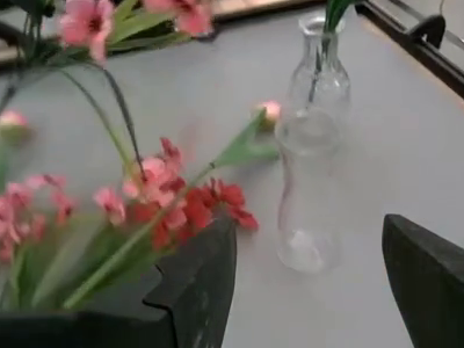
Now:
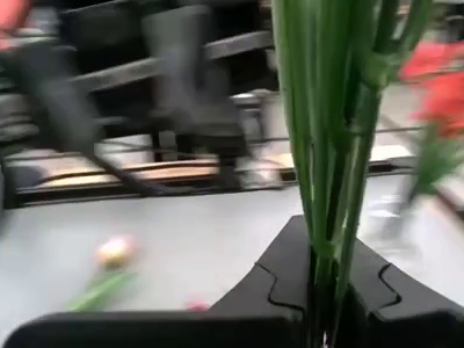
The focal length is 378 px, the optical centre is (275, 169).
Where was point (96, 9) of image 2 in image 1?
out of view
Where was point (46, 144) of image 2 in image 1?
moved
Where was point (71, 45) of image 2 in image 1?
moved
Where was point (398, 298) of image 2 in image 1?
on the gripper
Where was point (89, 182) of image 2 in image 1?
out of view
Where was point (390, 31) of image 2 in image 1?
moved
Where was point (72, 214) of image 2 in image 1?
out of view
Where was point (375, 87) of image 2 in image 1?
moved
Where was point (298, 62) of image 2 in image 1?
moved
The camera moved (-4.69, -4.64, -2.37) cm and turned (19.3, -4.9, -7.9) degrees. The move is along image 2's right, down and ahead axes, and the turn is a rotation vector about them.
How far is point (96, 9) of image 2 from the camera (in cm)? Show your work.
In image 1: out of view, so can't triangulate
Depth by eye ~ 21.0 cm
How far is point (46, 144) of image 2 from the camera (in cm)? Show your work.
In image 1: it moved, so can't triangulate
Depth by eye ~ 20.8 cm
